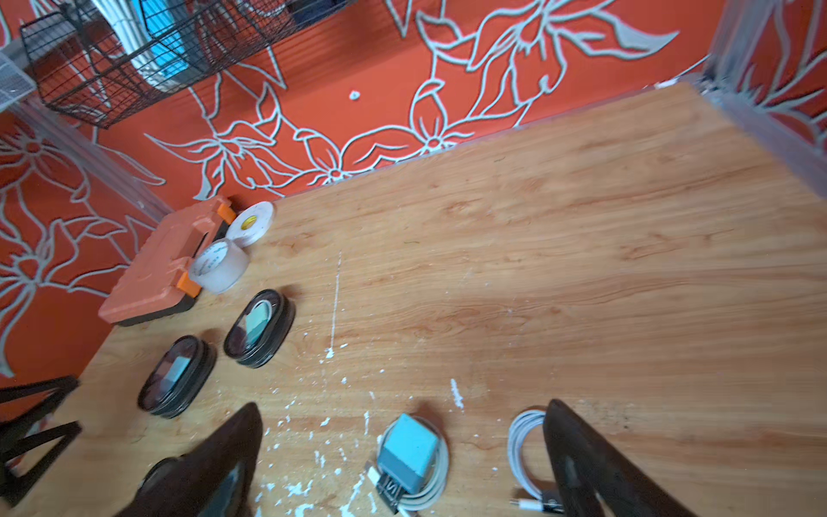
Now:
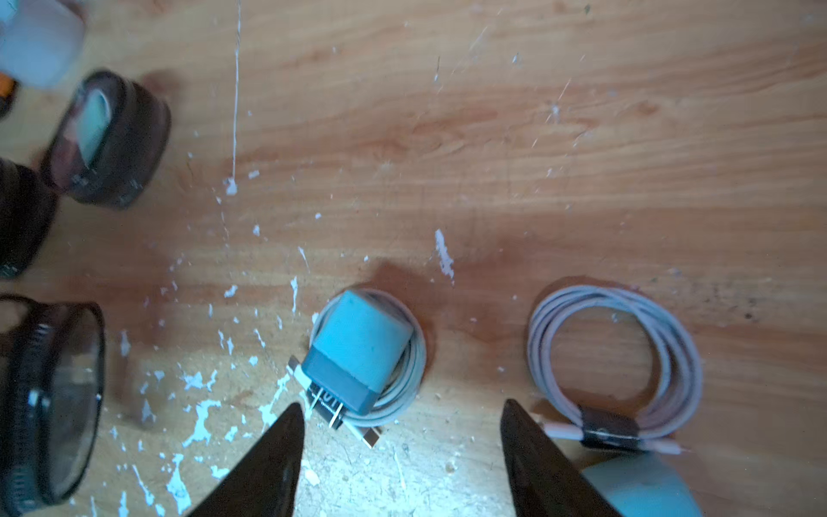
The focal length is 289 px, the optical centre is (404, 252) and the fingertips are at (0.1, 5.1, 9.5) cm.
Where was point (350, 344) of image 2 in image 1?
[406, 445]
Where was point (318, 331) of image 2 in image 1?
[382, 445]
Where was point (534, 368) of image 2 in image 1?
[513, 466]
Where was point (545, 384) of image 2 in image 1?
[520, 476]
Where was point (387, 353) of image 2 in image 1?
[428, 450]
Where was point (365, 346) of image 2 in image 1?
[415, 446]
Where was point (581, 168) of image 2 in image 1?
[526, 342]
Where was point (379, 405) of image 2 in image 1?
[421, 494]
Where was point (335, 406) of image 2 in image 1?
[394, 493]
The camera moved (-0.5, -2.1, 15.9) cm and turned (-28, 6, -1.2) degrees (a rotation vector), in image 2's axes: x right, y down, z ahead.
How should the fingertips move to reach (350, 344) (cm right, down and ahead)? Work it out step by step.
Match in image 1: (406, 445)
Lens distortion: small, but non-square pixels can throw off triangulation
Depth by eye ≈ 14.3 cm
Right of the camera ≈ -2.7 cm
Down from the camera ≈ 4.3 cm
Offset = (right, down, depth) − fingertips = (-2.7, 4.3, 14.3) − (0.1, 5.1, 9.5) = (-2.8, -0.8, 4.8) cm
Between the fingers? no
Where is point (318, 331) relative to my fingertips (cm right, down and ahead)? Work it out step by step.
Match in image 1: (382, 445)
Lens distortion: small, but non-square pixels can throw off triangulation
Depth by eye ≈ 17.6 cm
Right of the camera ≈ -5.3 cm
Down from the camera ≈ 4.5 cm
Offset = (right, down, depth) − fingertips = (-5.3, 4.5, 17.6) − (0.1, 5.1, 9.5) = (-5.4, -0.6, 8.1) cm
Between the fingers? no
